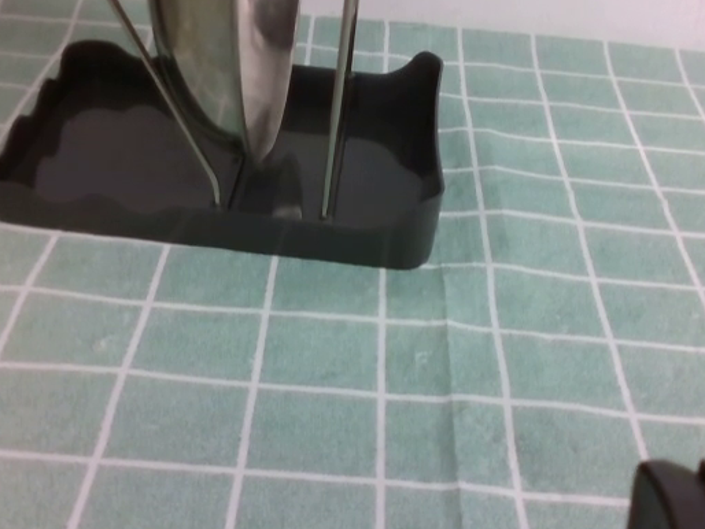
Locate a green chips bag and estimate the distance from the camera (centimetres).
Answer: Not in view
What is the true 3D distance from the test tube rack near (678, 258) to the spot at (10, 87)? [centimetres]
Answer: Not visible
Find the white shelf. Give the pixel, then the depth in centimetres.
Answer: No white shelf in this image
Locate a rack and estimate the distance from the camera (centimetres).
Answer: (220, 200), 39.2 cm
